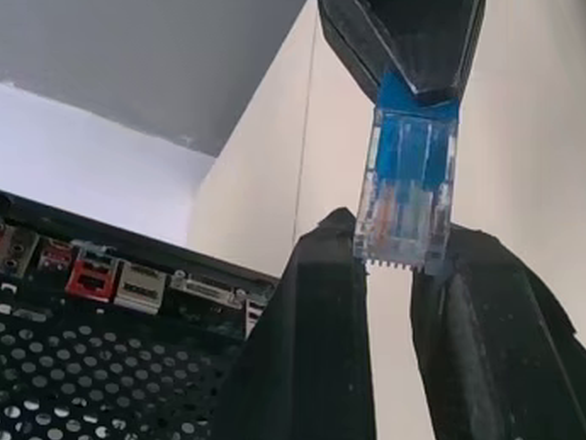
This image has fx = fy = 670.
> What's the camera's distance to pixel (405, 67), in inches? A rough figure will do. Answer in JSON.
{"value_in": 3}
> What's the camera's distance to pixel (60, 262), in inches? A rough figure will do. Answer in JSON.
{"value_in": 12}
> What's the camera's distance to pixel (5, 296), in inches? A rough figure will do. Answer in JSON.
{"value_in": 11}
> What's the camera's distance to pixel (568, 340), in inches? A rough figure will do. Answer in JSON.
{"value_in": 3}
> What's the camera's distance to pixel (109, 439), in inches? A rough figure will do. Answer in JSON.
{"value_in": 10}
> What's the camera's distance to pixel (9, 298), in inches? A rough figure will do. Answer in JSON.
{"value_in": 11}
